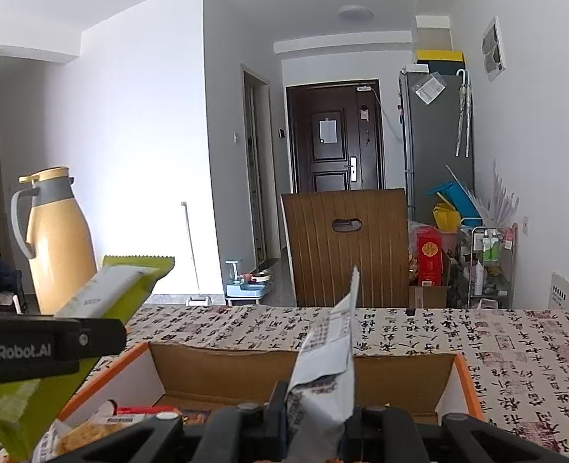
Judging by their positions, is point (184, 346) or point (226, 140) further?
point (226, 140)

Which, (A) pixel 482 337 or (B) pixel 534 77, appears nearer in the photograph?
(A) pixel 482 337

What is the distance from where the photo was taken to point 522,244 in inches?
63.79

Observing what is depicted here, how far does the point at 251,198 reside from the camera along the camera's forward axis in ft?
11.817

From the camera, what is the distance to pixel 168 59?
2692 mm

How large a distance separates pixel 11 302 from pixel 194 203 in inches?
60.59

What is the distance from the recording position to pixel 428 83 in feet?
8.734

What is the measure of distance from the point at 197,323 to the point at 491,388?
462mm

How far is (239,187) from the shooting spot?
3.329 m

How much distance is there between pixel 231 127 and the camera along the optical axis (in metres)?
3.173

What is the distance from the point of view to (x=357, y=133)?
4566 mm

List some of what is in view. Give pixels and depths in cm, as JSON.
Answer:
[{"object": "crumpled white snack packet", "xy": [325, 372], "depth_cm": 9.7}, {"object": "box", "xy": [410, 377], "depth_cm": 30.5}]

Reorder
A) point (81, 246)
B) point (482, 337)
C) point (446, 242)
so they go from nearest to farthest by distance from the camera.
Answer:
point (482, 337) < point (81, 246) < point (446, 242)

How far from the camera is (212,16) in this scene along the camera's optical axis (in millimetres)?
2722

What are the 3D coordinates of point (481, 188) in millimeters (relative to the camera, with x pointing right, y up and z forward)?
(1399, 361, 2430)

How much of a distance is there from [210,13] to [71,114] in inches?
61.01

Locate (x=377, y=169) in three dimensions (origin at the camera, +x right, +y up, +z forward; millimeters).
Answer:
(1138, 801, 4564)

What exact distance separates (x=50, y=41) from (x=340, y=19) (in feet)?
9.483
